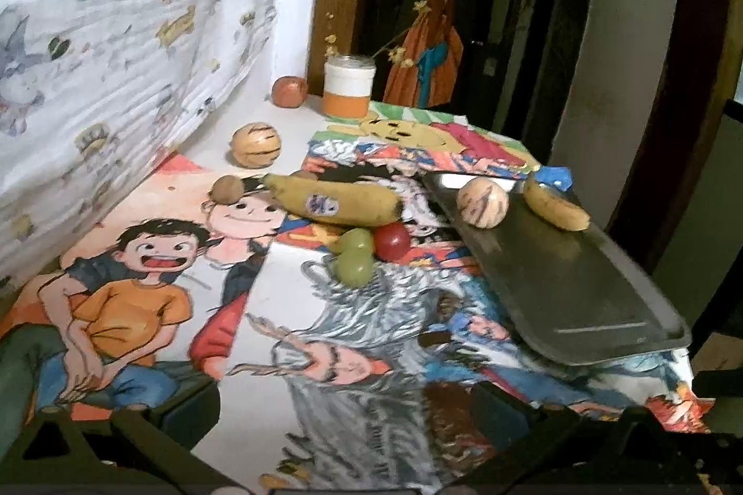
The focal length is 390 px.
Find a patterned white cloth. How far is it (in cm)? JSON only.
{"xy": [76, 51], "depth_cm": 16.8}
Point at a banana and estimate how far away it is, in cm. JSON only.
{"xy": [561, 213], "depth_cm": 39.0}
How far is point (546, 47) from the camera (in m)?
1.88
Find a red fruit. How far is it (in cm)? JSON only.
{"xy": [391, 239], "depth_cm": 29.2}
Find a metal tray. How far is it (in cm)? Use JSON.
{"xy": [578, 301], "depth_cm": 30.1}
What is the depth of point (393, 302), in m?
0.27
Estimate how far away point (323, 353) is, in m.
0.22
